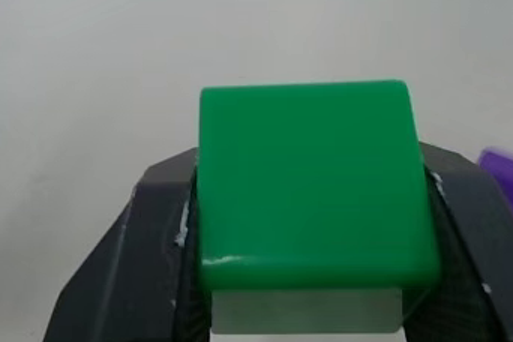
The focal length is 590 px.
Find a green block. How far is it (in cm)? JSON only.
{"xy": [311, 180], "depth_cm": 7.4}
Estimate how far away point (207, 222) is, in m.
0.073
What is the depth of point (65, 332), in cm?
6.0
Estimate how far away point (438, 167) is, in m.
0.075
